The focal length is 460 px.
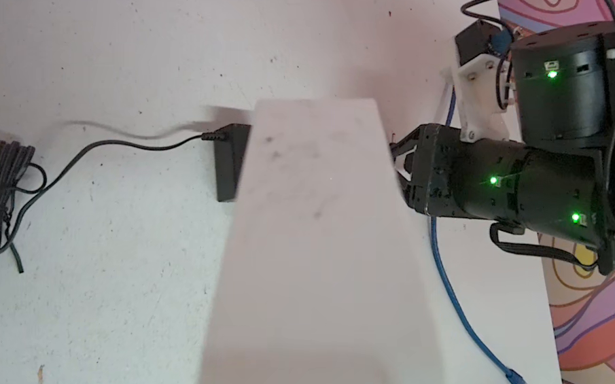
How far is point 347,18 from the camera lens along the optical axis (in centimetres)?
45.1

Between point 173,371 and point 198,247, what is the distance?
0.07 m

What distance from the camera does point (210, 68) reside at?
33.5 cm

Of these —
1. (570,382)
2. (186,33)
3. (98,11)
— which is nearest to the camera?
(98,11)

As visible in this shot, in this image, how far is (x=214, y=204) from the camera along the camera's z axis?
0.32 metres

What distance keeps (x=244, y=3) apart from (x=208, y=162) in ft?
0.43

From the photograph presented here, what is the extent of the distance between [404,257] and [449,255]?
0.48 metres

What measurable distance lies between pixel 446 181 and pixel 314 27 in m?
0.18

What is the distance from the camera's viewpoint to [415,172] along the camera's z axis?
35.1 cm

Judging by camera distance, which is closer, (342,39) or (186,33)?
(186,33)

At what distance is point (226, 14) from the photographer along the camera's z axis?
1.150 feet

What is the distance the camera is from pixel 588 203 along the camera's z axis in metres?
0.27

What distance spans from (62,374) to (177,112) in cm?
15.9

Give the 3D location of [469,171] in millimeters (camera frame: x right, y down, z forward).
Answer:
(121, -15, 336)

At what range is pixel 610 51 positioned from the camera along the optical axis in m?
0.24

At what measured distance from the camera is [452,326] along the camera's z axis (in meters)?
0.50

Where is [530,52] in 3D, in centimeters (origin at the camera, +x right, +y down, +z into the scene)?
(13.1, -7.7, 26.0)

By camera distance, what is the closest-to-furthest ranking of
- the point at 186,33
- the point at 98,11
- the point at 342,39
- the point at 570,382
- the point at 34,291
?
the point at 34,291 → the point at 98,11 → the point at 186,33 → the point at 342,39 → the point at 570,382

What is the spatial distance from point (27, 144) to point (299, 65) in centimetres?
22.2

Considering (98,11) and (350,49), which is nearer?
(98,11)

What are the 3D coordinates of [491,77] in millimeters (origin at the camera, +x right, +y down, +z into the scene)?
(144, -84, 348)

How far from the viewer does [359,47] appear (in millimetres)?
457

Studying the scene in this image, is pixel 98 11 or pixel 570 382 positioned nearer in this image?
pixel 98 11
